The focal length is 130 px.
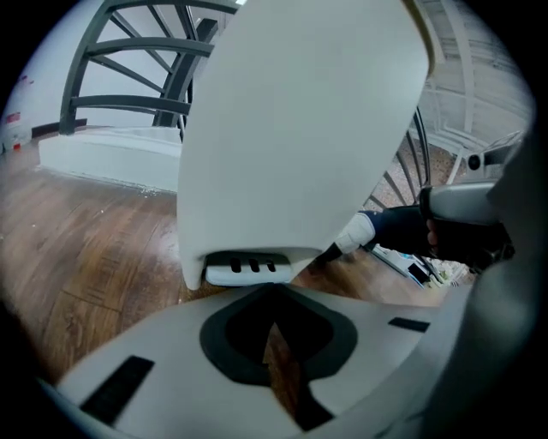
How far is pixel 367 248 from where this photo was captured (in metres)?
0.564

